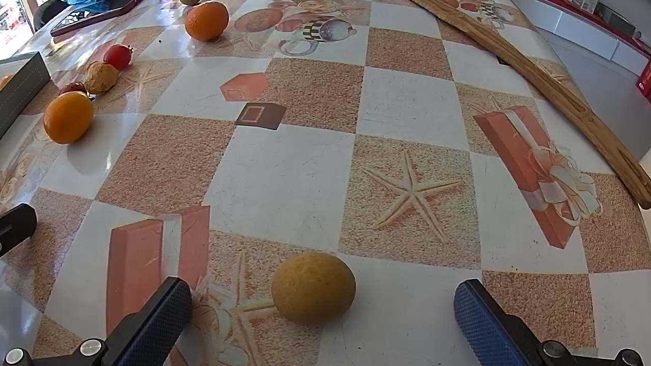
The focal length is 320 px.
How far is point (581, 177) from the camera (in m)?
0.141
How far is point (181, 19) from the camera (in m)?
0.256
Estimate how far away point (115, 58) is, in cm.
19.4
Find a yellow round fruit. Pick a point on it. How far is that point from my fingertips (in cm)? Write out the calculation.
Where the fingertips would meet: pixel (324, 277), depth: about 12.9 cm
Yellow round fruit: pixel (312, 288), depth: about 9.5 cm
Forward = object depth - fingertip depth = 9.5 - 12.9 = -3.4 cm
Right of the fingertips: about -0.4 cm
Down from the fingertips: about -0.6 cm
Distance = sqrt(forward^2 + right^2 + down^2) = sqrt((-3.4)^2 + (-0.4)^2 + (-0.6)^2) = 3.5 cm
